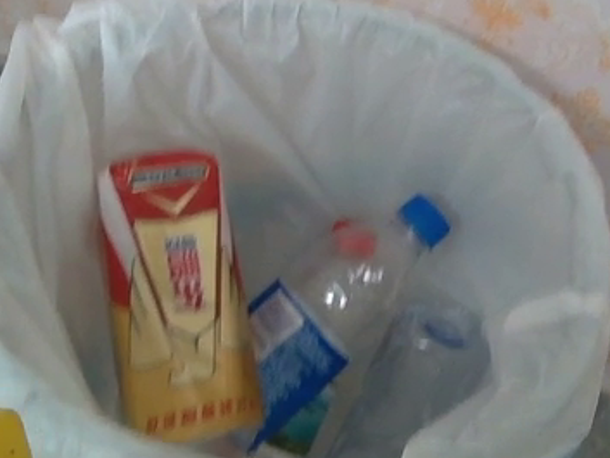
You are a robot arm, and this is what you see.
Quick one: depth of the point at 534,407 (centimetres)? -> The point at 534,407 is at a depth of 22 centimetres.
Let me check the distance from the point at 586,407 to the point at 120,206. Measure in centimetres. -> The vector from the point at 586,407 to the point at 120,206 has a length of 23 centimetres.
Camera distance of the point at 44,336 (centimetres)? -> The range from the camera to the point at 44,336 is 25 centimetres.
Estimate how far the point at 422,133 lies from the point at 289,426 in the physical scene. Measure in centimetres. -> In the real scene, the point at 289,426 and the point at 422,133 are separated by 19 centimetres, point to point.
How far into the scene is the point at 289,426, counting from the camera (centimetres)? -> From where the picture was taken, the point at 289,426 is about 40 centimetres away.
